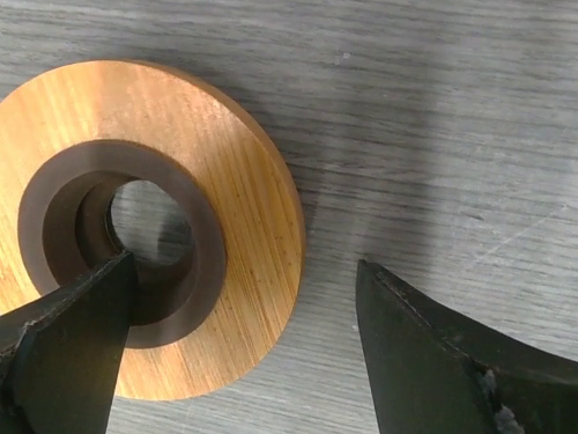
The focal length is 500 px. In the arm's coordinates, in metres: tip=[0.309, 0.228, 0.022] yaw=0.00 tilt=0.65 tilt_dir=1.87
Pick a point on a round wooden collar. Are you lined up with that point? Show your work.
Round wooden collar: at (108, 122)
Going straight down, the gripper lands at: (242, 272)
Offset right in the image ≈ -0.030 m
Offset up in the image ≈ 0.045 m
Image right, in the arm's axes = (cos(yaw), sin(yaw)) = (cos(0.00), sin(0.00)) = (1.000, 0.000)
Image up, in the arm's axes = (-sin(yaw), cos(yaw)) = (0.000, 1.000)
Move = offset right × image right + offset up × image up = -0.030 × (1.000, 0.000) + 0.045 × (0.000, 1.000) = (-0.030, 0.045) m
Goal = tip + move = (0.309, 0.228) + (-0.030, 0.045) = (0.279, 0.273) m
Length of the move = √((-0.030)² + 0.045²) = 0.054 m
Lined up (within 0.02 m)? 0.054 ≥ 0.02, so no
